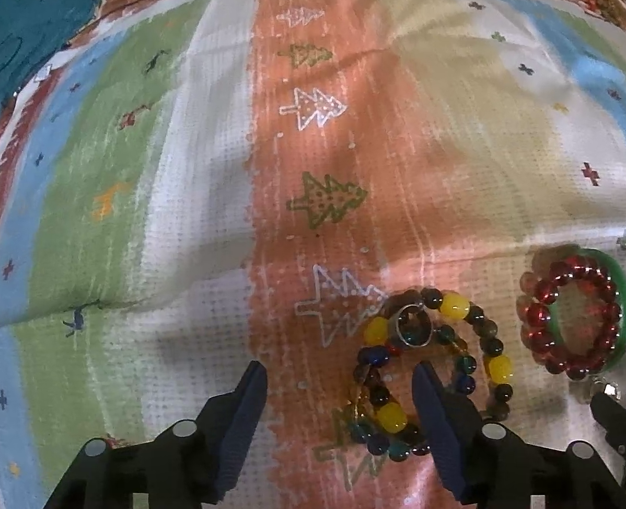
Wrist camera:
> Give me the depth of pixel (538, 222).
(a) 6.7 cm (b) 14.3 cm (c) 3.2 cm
(b)
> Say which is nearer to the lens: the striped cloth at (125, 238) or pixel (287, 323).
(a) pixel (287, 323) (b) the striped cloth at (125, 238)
(a)
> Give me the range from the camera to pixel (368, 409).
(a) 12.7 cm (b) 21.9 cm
(a)
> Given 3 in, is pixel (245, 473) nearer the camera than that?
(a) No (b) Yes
(a)
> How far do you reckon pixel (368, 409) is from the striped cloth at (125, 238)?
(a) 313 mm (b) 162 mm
(b)
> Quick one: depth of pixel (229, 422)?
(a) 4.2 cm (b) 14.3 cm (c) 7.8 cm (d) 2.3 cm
(c)
